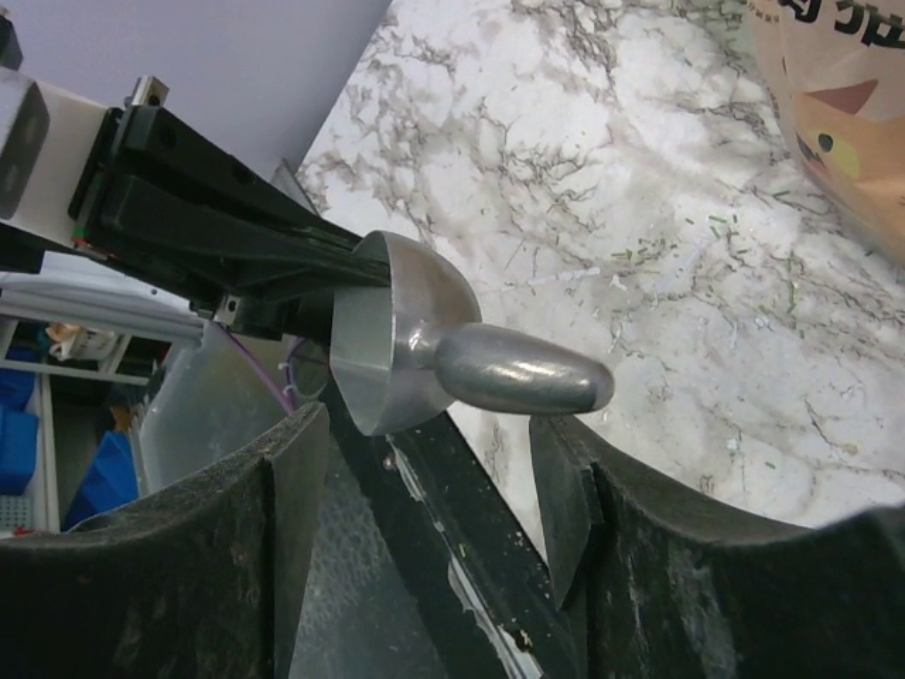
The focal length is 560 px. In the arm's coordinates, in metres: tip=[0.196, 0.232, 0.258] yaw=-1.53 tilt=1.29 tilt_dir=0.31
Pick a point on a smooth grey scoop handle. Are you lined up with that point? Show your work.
Smooth grey scoop handle: pixel (495, 368)
Going straight down, the gripper lands at: (723, 462)
Error right in the image ≈ 0.038 m (as if seen from straight overhead; perspective puts the point's pixel left of the landing spot)
Error up in the image ≈ 0.001 m
Image right, in the arm's axes = (cos(yaw), sin(yaw)) = (cos(-1.53), sin(-1.53)) = (0.041, -0.999)
Image up, in the arm's axes = (-sin(yaw), cos(yaw)) = (0.999, 0.041)
Move = error right · image right + error up · image up = 0.038 · (0.041, -0.999) + 0.001 · (0.999, 0.041) = (0.003, -0.038) m
Target = tip + move = (0.196, 0.232) + (0.003, -0.038) = (0.199, 0.194) m
Length of the move = √(0.003² + (-0.038)²) = 0.038 m
Lined up (within 0.02 m)? 0.038 ≥ 0.02, so no
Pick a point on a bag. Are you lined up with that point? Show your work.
Bag: pixel (830, 55)
Going straight down, the gripper lands at: (723, 462)
Error right in the image ≈ 0.100 m
Error up in the image ≈ 0.114 m
Image right, in the arm's axes = (cos(yaw), sin(yaw)) = (cos(-1.53), sin(-1.53)) = (0.041, -0.999)
Image up, in the arm's axes = (-sin(yaw), cos(yaw)) = (0.999, 0.041)
Move = error right · image right + error up · image up = 0.100 · (0.041, -0.999) + 0.114 · (0.999, 0.041) = (0.118, -0.095) m
Target = tip + move = (0.196, 0.232) + (0.118, -0.095) = (0.314, 0.137) m
Length of the move = √(0.118² + (-0.095)²) = 0.151 m
Lined up (within 0.02 m)? 0.151 ≥ 0.02, so no
